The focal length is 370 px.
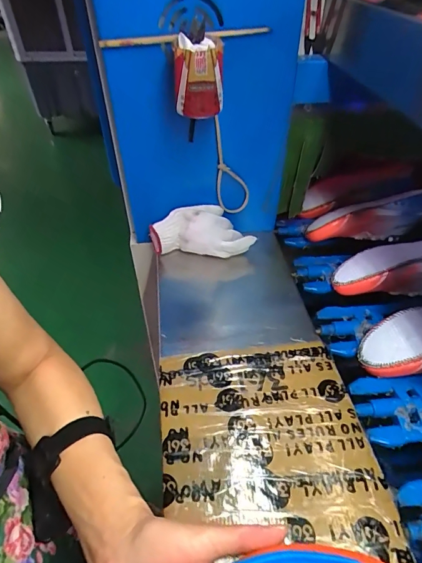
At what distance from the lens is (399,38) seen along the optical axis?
0.47 meters

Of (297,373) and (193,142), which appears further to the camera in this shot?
(193,142)

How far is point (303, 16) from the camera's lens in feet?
1.70

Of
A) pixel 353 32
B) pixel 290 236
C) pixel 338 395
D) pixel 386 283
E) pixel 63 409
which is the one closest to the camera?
pixel 63 409

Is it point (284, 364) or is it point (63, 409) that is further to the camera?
point (284, 364)

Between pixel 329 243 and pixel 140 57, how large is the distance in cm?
48.2

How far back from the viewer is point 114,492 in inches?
11.81

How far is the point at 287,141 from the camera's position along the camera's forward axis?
681mm

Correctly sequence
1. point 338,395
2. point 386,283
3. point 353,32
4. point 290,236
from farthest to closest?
point 290,236
point 386,283
point 353,32
point 338,395

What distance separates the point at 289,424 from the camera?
0.46m

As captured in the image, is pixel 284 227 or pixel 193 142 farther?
pixel 284 227

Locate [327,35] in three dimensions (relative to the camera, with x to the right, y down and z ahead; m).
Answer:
(0.177, -0.374, 0.564)

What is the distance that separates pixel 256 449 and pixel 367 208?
20.54 inches

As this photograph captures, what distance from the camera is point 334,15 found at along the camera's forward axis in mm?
541

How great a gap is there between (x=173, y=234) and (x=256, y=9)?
38.3 cm

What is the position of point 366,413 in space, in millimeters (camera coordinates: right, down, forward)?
(212, 180, 505)

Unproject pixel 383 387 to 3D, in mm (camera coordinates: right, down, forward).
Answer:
(246, 152, 529)

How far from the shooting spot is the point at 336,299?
66.0 centimetres

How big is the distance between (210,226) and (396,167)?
0.45 metres

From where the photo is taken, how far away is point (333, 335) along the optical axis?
0.60m

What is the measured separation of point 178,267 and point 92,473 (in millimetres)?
444

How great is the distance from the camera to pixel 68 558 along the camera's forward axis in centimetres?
36.8

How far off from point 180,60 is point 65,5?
2.38 metres
